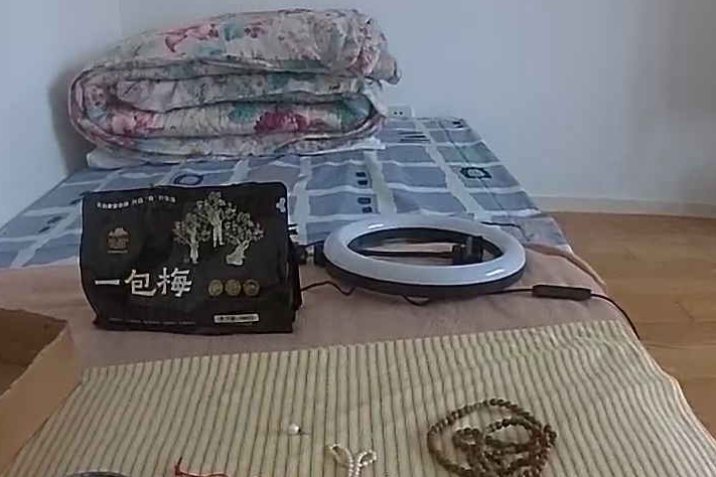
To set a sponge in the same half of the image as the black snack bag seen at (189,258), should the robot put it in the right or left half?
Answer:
left
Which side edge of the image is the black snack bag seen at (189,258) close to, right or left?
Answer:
left
